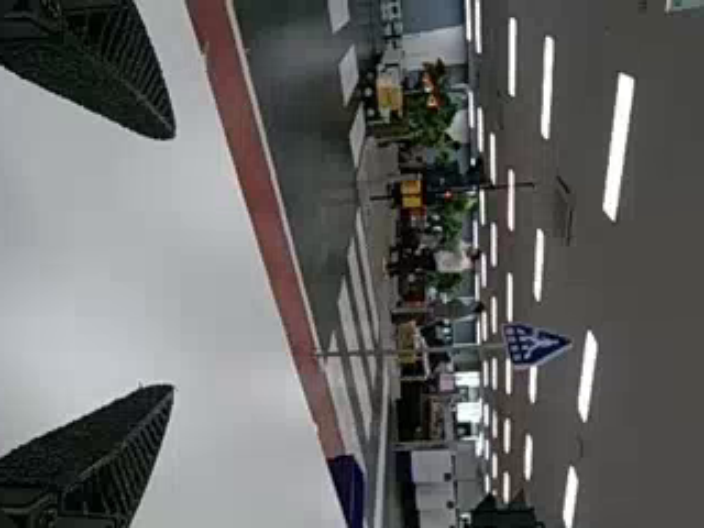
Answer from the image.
Q: Is the arrow sign small enough across to fit a 0.5 ft opening?
A: Nope
